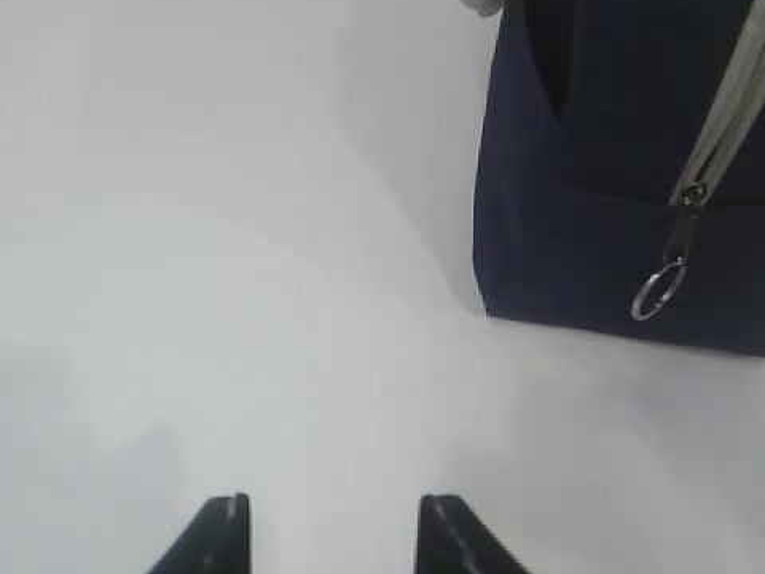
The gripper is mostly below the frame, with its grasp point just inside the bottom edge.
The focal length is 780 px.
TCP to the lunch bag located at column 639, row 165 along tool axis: 8.9 inches
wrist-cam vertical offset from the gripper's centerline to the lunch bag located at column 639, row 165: 1.0 inches up
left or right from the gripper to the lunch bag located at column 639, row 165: Right
